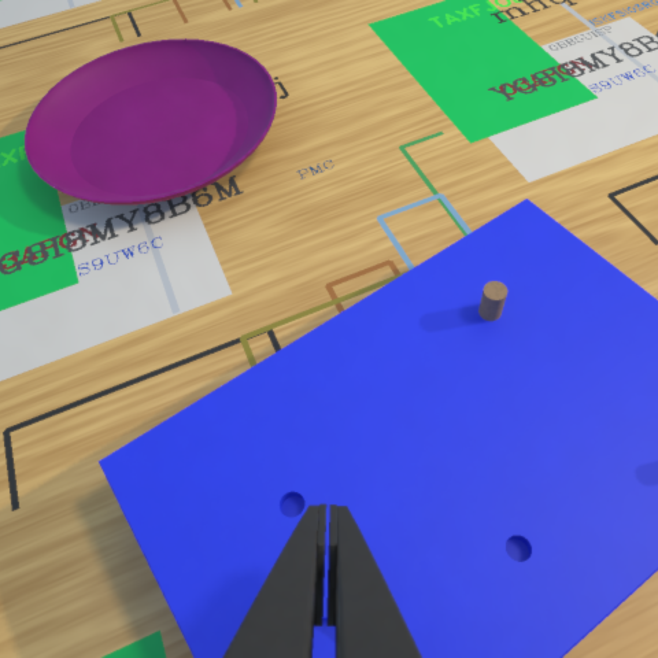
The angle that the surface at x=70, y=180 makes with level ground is 31 deg.
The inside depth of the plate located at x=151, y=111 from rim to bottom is 1.3 cm.
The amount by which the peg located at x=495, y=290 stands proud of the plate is 1.3 cm.
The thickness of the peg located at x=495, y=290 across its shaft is 0.8 cm.
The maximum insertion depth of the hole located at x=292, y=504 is 0.5 cm.
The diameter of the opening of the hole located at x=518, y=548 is 0.7 cm.
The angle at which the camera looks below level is 57 deg.
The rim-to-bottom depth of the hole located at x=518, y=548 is 0.5 cm.
